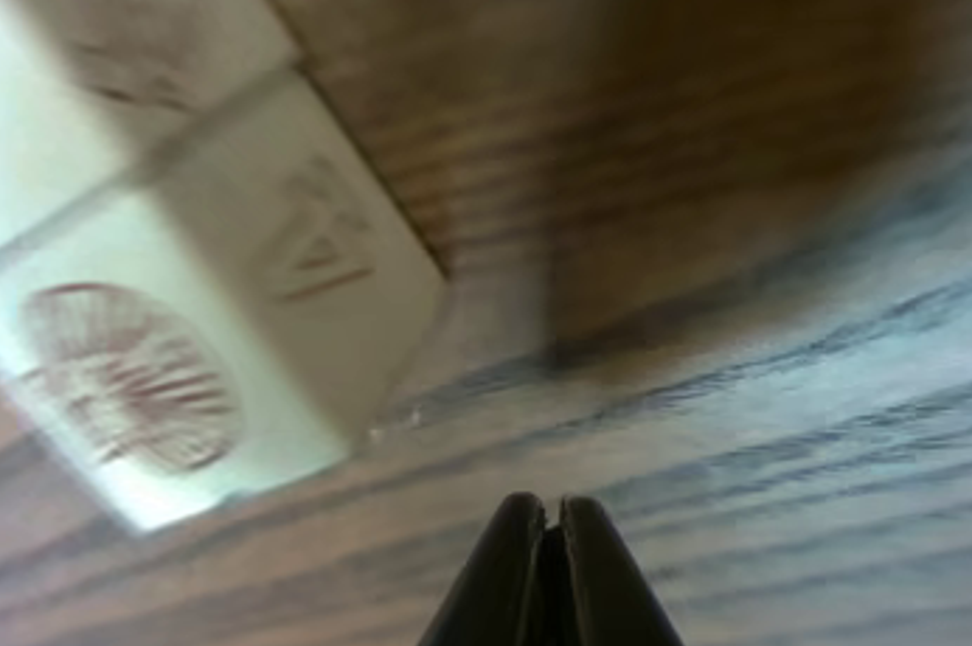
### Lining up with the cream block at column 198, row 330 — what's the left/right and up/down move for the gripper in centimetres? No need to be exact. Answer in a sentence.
In the wrist camera view, aligning the jaws with the cream block at column 198, row 330 takes a move of 3 cm to the left and 3 cm up.

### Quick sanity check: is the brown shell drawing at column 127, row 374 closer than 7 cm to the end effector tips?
Yes

